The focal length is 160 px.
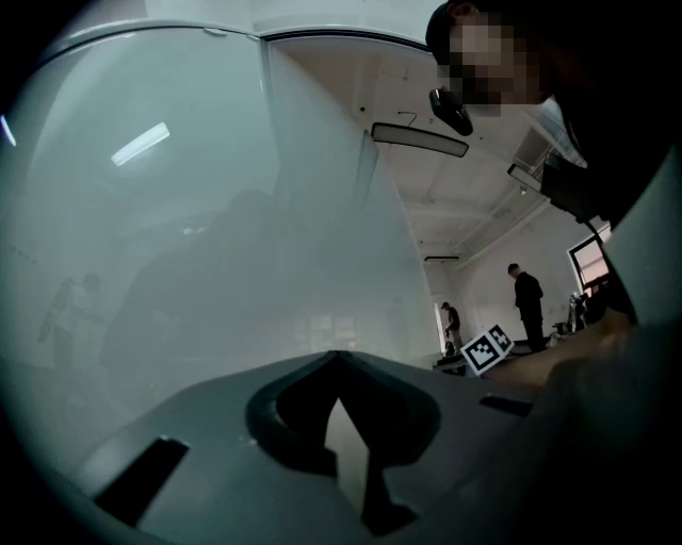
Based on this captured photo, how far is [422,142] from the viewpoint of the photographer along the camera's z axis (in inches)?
51.51

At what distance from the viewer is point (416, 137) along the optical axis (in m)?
1.280

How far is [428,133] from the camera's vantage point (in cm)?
122.2

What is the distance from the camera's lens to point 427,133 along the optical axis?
4.005 ft

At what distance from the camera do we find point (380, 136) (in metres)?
1.326

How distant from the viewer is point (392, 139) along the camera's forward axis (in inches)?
52.79

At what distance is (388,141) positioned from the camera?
4.450ft
